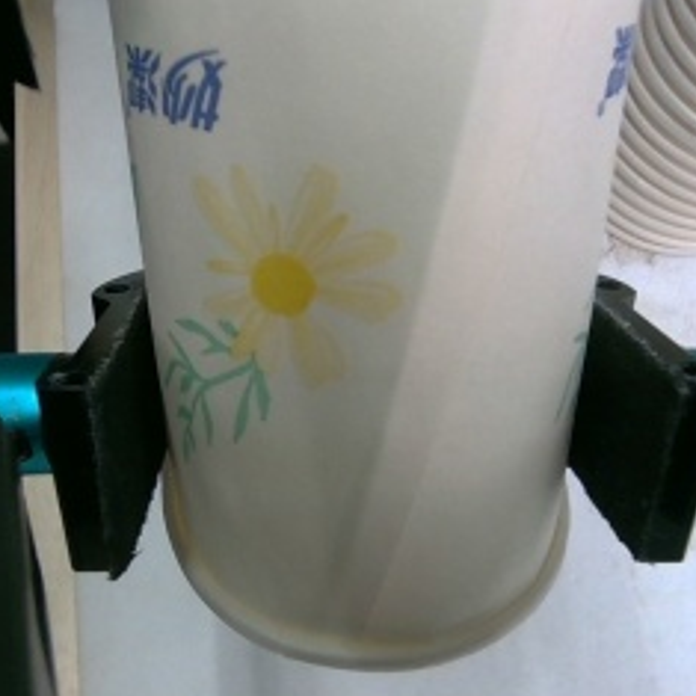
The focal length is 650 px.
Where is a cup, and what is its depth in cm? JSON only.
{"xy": [371, 134], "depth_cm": 6.2}
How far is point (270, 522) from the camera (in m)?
0.083
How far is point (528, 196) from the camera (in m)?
0.067
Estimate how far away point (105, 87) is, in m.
0.219
